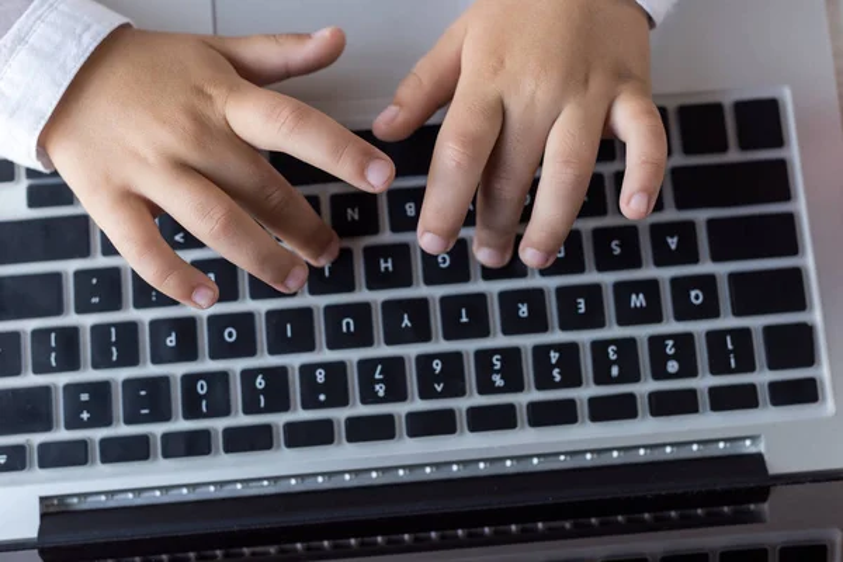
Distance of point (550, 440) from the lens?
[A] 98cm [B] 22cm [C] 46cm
C
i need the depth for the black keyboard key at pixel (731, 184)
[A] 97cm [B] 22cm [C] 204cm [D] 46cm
D
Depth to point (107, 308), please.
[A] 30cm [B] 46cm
B
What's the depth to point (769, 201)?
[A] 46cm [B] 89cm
A
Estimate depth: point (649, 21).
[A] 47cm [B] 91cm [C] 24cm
A
